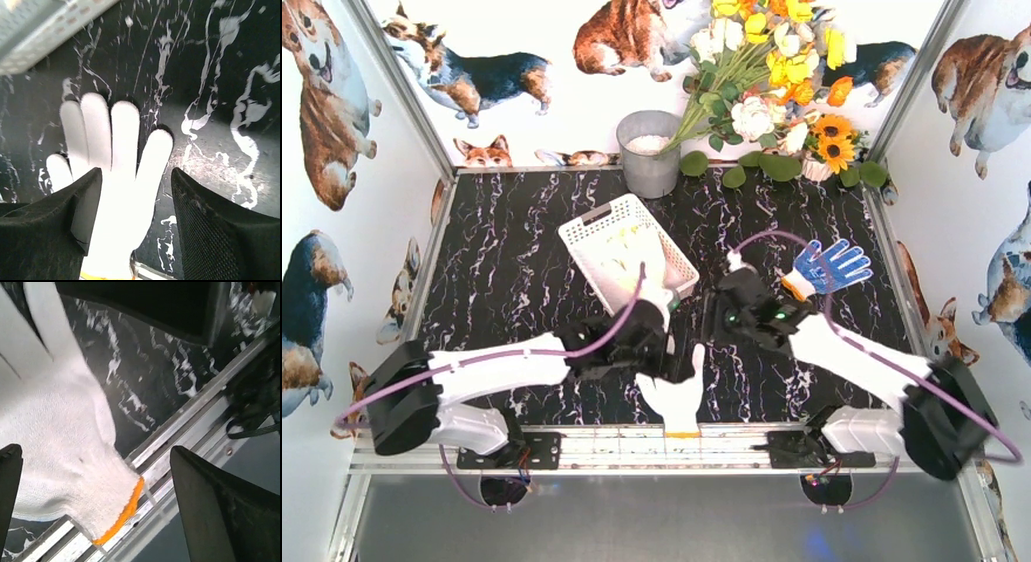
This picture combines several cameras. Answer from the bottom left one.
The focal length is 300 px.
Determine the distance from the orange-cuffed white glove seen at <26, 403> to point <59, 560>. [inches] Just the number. 5.6
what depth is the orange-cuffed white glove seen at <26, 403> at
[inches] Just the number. 8.4
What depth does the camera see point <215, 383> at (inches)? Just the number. 12.9
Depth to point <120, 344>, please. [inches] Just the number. 9.9
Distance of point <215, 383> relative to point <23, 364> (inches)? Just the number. 7.9
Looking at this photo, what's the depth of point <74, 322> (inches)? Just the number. 8.8
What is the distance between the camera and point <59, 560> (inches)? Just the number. 10.2
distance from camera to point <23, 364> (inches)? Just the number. 8.1
